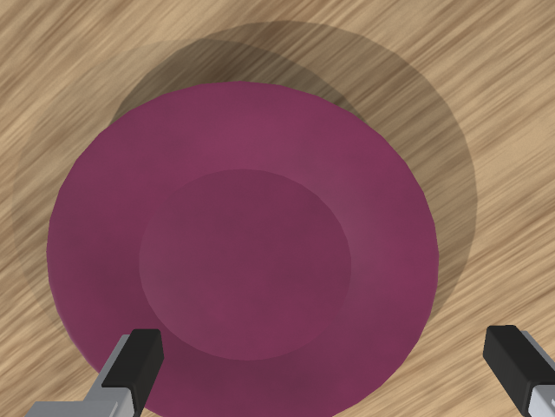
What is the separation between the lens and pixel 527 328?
11.98 inches

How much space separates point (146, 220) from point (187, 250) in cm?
3.3

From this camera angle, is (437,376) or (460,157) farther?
(437,376)

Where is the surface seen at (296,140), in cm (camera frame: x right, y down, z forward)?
(1.1, -4.0, 24.7)

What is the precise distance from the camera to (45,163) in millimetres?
264

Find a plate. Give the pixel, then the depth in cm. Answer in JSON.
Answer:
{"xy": [245, 251], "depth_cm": 27.9}

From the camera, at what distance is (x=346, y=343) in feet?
0.97

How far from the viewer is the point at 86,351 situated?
0.939 feet

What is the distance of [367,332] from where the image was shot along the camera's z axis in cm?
29.2

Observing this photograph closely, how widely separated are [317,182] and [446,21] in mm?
116

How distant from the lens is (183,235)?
0.28 meters

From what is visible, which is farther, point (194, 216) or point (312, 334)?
point (312, 334)

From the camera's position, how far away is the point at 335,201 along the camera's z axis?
26.6 cm

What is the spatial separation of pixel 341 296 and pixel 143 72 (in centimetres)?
19.1

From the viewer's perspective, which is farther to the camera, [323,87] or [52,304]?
[52,304]

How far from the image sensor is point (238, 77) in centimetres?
24.7

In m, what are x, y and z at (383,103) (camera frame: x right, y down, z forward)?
(0.064, -0.063, 0.253)

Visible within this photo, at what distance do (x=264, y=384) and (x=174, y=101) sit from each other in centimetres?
20.7
